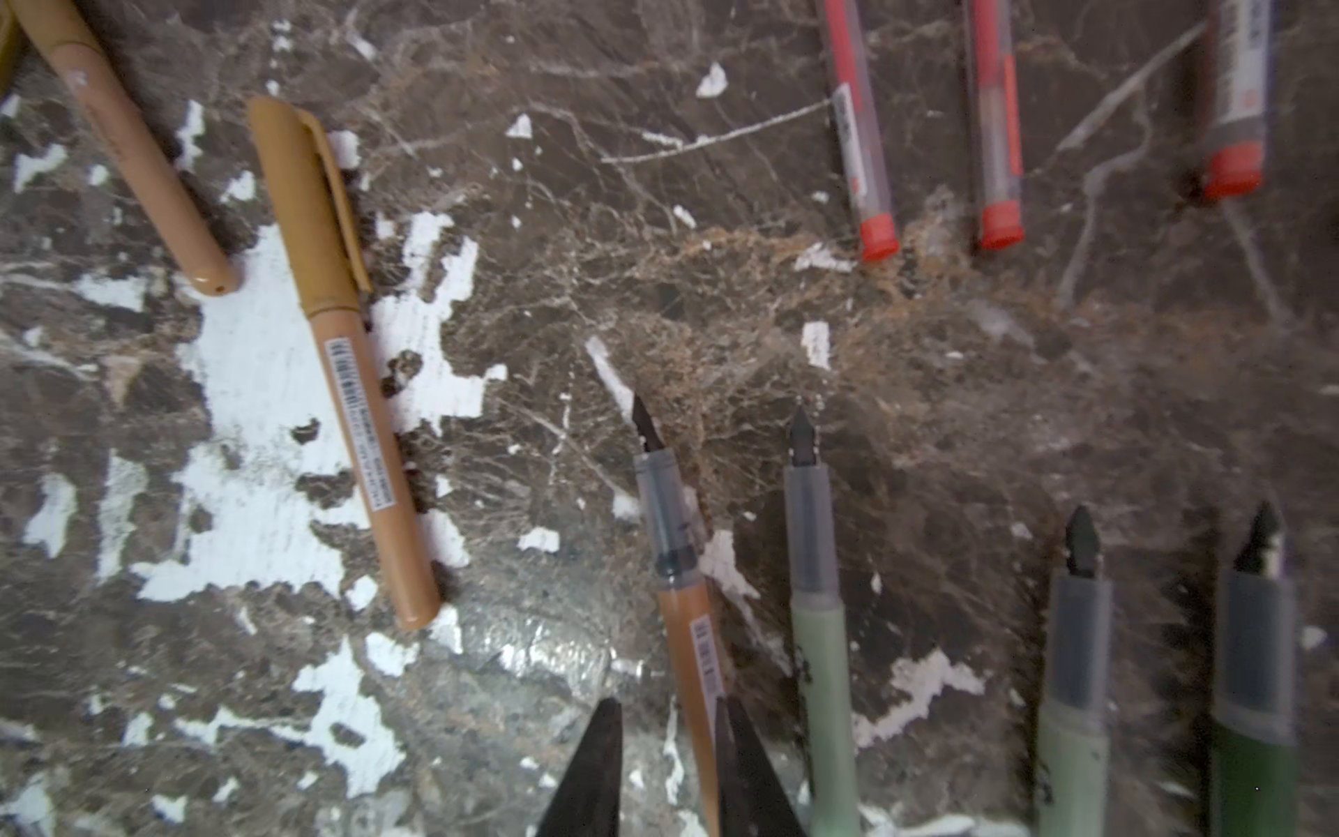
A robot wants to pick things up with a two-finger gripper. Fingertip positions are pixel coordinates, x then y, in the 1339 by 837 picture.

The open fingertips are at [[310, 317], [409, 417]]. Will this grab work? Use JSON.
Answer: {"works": false, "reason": "slips"}

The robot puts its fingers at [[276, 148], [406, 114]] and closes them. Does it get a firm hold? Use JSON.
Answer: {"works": false, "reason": "slips"}

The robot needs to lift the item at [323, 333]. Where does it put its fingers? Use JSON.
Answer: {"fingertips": [[308, 383], [414, 338]]}

